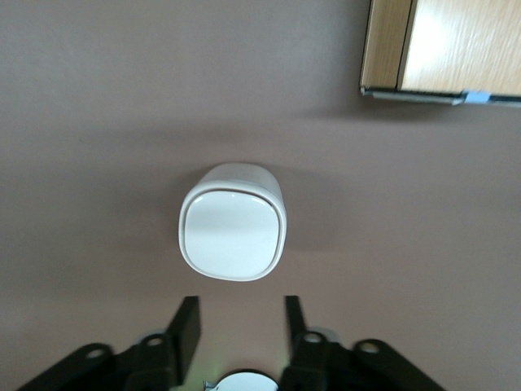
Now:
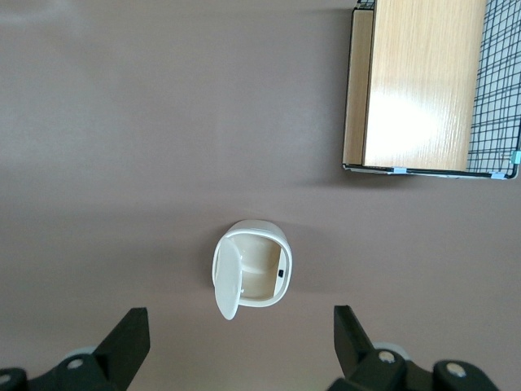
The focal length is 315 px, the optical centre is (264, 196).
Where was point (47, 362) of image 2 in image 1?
[4, 326]
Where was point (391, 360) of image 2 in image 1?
on the gripper
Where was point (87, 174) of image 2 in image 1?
[5, 101]
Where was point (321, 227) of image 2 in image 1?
[326, 173]
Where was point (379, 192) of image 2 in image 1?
[406, 127]
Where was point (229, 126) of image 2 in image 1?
[198, 29]
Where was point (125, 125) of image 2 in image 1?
[47, 27]
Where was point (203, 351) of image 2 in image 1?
hidden
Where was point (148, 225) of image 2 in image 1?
[100, 170]
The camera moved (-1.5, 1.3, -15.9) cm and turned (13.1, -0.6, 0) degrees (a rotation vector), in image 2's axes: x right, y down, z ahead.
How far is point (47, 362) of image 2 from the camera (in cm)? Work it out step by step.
Match in image 1: (4, 326)
Lens distortion: small
Without the rotation = (4, 326) rotated by (-13.1, 0.6, 0) degrees = (-25, 419)
Shift in x = -25 - 47 = -72 px
Pixels from centre = -25 - 264 = -289 px
Depth = (focal length * move right - pixels from centre * move ahead) / shift = (315 * (-1.5) - (-289) * (-15.9)) / (-72) = (-472.5 - 4595.1) / (-72) = -5067.6 / (-72) = 70.4 cm
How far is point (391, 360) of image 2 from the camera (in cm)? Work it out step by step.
Match in image 1: it moves with the camera, so can't triangulate
Depth by eye ~ 9.2 cm
